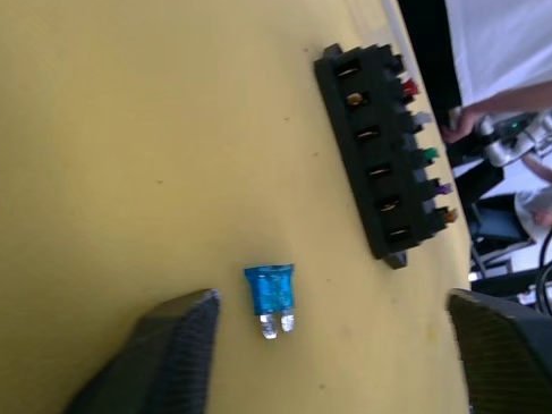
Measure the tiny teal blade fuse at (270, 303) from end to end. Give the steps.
Physical size ≈ 2.0 cm
Endpoints: (268, 265), (272, 339)
Size in pixels = sqrt((272 - 268)^2 + (339 - 265)^2) = 74 px
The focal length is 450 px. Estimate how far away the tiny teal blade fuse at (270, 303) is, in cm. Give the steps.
Distance from the camera = focal length * physical size / size in pixels = 450 * 2.0 / 74 = 12.2 cm
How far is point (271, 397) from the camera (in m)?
0.114
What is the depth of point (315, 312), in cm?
14.6
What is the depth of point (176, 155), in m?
0.108
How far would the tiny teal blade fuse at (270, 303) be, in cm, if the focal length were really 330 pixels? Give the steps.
Distance from the camera = focal length * physical size / size in pixels = 330 * 2.0 / 74 = 8.9 cm
